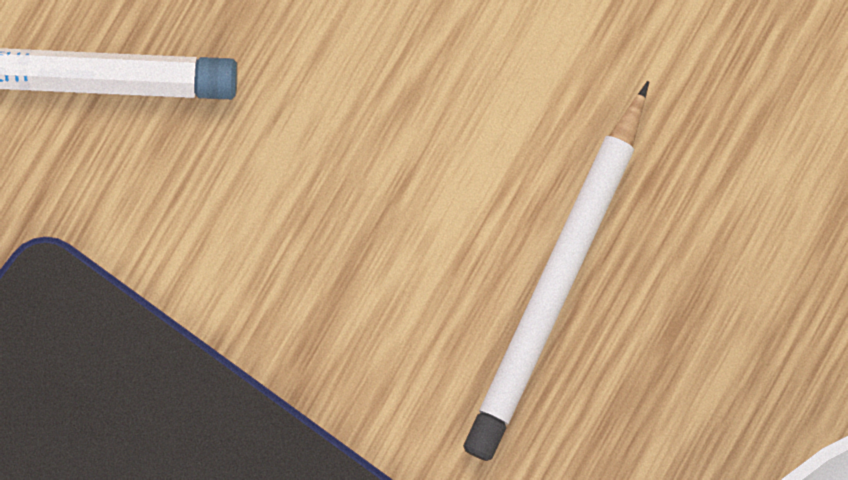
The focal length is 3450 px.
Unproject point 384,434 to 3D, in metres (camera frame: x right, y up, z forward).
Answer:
(-0.010, -0.050, 0.894)

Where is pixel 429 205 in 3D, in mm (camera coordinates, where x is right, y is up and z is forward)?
(1, 9, 906)

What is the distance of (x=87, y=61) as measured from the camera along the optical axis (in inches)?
35.56

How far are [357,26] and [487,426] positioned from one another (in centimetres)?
11.4

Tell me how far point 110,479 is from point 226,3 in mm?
131

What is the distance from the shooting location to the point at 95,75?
2.961ft

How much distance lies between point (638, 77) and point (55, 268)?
161 millimetres

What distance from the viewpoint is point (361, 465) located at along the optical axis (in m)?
0.885

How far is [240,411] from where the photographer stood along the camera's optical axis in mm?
887

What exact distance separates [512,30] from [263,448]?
13.0cm

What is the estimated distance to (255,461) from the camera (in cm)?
88.5

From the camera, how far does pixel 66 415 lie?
88.7 cm

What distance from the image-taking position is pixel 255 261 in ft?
2.964

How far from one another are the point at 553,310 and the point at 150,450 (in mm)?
110

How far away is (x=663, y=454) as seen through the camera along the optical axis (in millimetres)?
893

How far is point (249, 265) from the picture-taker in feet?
2.963

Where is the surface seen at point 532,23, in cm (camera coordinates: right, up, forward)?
(2.9, 5.7, 91.5)

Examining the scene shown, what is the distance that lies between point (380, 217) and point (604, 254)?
0.060 metres
